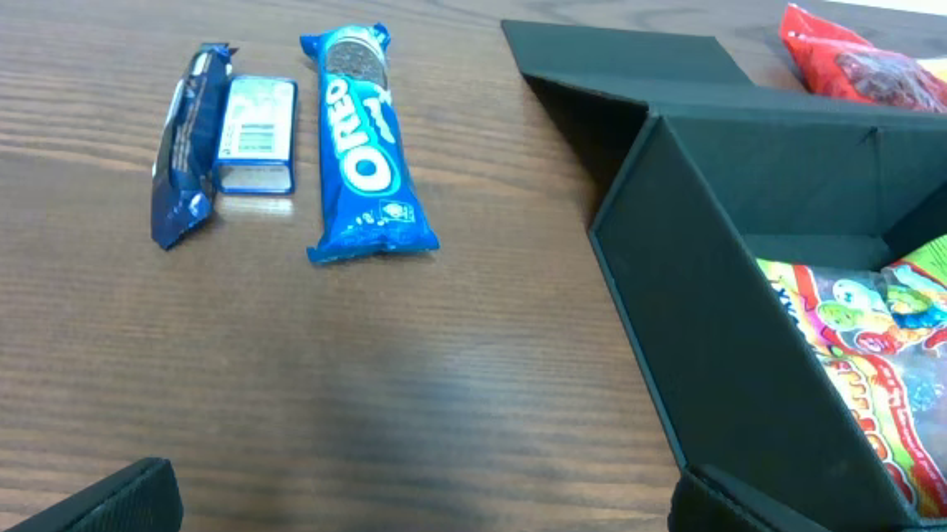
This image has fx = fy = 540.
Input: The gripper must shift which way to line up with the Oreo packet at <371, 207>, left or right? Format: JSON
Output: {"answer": "left"}
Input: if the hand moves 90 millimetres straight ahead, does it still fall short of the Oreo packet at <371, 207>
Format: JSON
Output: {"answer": true}
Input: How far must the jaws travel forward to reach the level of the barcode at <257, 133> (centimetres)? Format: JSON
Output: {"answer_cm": 22.1}
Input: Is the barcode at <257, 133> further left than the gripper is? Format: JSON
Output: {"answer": true}
